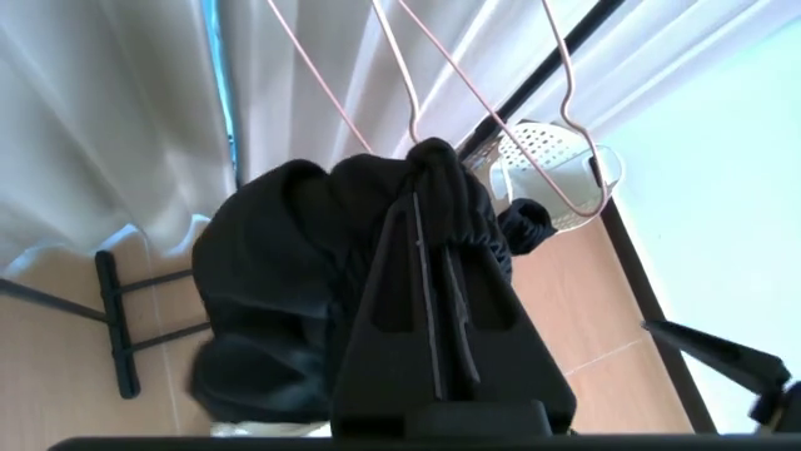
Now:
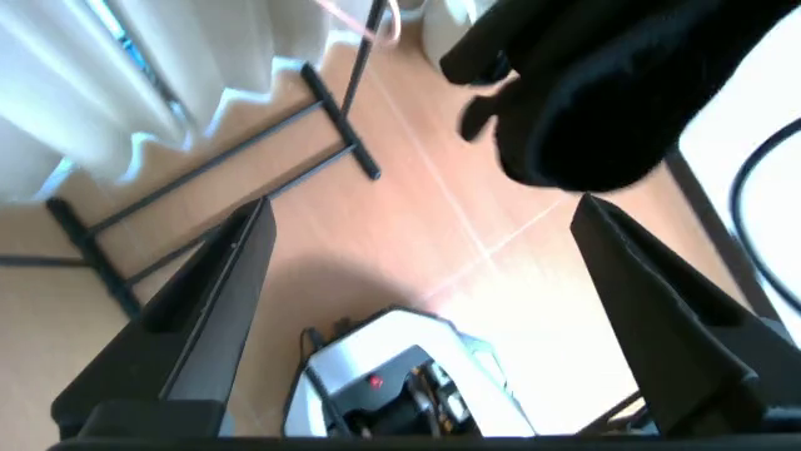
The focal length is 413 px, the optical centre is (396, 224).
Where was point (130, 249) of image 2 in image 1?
[148, 316]
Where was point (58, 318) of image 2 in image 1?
[53, 365]
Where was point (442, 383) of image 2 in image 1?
out of view
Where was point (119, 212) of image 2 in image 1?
[153, 279]
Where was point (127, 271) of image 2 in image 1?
[136, 335]
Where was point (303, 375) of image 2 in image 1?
out of view
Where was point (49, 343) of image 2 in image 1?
[33, 389]
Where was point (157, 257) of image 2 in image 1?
[169, 330]
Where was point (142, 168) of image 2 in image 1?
[188, 245]
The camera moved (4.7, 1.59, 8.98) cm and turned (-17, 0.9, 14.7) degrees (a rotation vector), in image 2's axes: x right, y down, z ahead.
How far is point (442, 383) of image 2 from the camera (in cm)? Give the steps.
Match in image 1: out of view, so can't triangulate
Depth ≈ 108.8 cm
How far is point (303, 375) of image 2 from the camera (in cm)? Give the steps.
Match in image 1: out of view, so can't triangulate
Depth ≈ 92.9 cm
